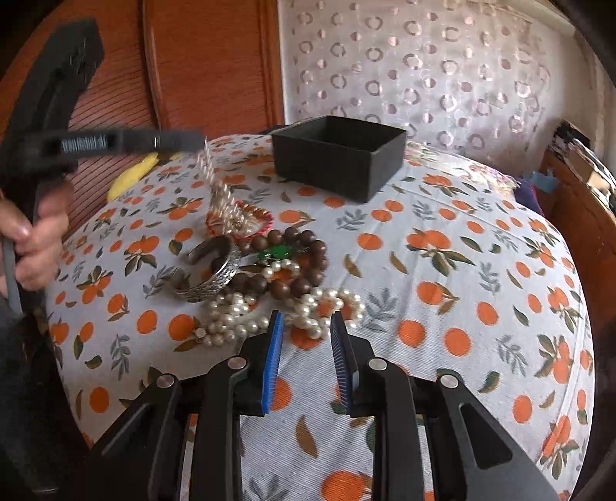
**what is distance of point <486, 309> to the camera
Report lengths in centimeters.**
14.0 centimeters

**what is distance of point <245, 325> to the camera
Report lengths in centimeters.**
14.5 centimeters

**what is distance of point <104, 226> to the camera
Report lengths in centimeters.**
24.5 centimeters

**what is distance of point <483, 181> to the camera
Report lengths in centimeters.**
85.8 centimeters

**what is distance of point <149, 301> to the camera
Report lengths in centimeters.**
15.9 centimeters

**what is distance of point <182, 78> to the camera
Report lengths in centimeters.**
65.2 centimeters

**I'd like the distance from the camera to point <265, 77>. Report lengths in centimeters.**
104.3 centimeters

